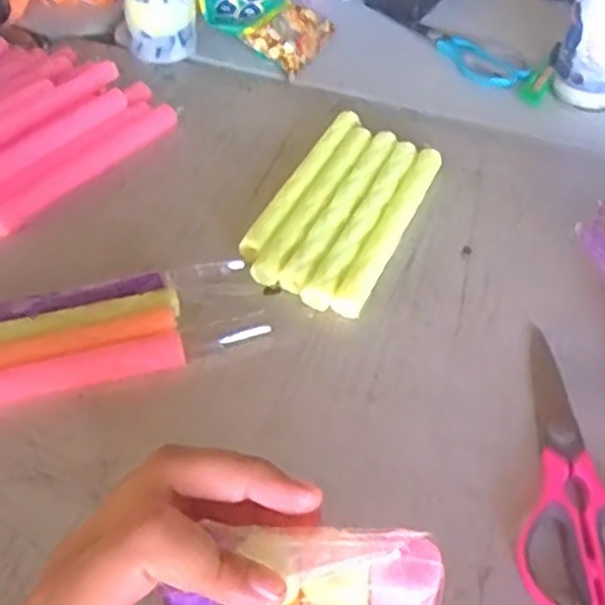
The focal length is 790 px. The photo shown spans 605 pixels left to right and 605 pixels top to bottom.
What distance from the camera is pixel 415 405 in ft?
1.72

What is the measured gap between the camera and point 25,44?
2.582 ft

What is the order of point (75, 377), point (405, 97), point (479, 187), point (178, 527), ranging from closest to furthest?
point (178, 527) < point (75, 377) < point (479, 187) < point (405, 97)

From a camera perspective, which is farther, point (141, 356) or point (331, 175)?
point (331, 175)

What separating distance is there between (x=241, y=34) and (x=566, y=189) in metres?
0.37

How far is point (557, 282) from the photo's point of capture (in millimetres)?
593

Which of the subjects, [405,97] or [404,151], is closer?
[404,151]

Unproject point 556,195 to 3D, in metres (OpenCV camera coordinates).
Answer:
(0.220, -0.093, 0.675)

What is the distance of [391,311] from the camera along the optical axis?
57.3 cm

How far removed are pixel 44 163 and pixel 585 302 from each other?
445mm

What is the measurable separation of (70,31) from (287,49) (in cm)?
25.6

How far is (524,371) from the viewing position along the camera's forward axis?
540 mm

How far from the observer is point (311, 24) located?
31.89 inches

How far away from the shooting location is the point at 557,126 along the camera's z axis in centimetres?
75.7

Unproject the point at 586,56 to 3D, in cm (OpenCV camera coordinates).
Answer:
(27.0, -23.4, 72.9)

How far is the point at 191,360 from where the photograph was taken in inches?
21.15

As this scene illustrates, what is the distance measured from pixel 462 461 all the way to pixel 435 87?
1.426 ft

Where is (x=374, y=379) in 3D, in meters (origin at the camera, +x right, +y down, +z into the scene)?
(0.048, 0.051, 0.535)

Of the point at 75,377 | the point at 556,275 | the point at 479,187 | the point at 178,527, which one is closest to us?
the point at 178,527

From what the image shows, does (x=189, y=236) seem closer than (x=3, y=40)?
Yes

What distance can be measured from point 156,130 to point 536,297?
1.186 feet

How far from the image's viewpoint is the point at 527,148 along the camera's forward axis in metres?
0.73

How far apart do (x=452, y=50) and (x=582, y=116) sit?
15.9cm
